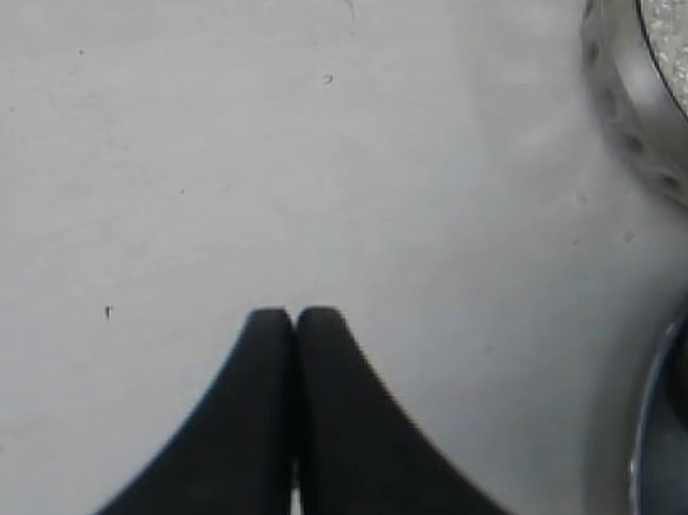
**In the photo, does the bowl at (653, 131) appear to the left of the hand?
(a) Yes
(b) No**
b

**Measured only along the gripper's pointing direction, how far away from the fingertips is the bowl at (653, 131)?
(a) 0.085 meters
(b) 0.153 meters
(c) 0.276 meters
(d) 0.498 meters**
b

